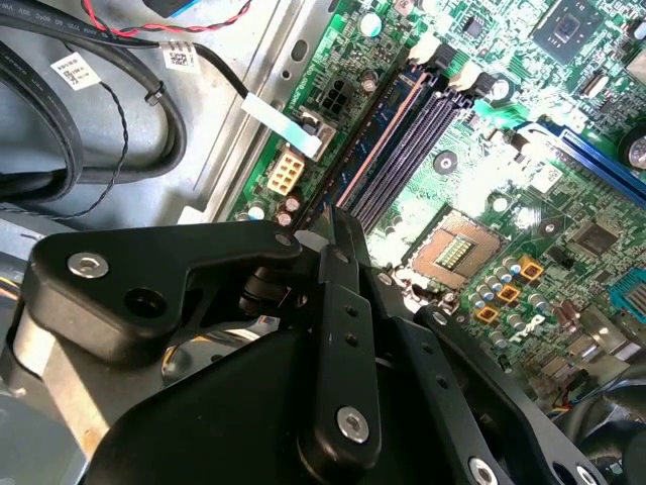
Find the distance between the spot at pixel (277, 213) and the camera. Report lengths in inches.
7.6
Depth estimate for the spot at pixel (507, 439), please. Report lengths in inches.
3.4
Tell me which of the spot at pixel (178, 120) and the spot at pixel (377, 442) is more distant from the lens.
spot at pixel (178, 120)
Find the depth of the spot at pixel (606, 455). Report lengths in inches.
7.9
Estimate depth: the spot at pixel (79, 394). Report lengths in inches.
2.4
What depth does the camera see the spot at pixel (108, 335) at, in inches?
2.5
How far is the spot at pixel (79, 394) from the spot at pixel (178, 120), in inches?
5.9
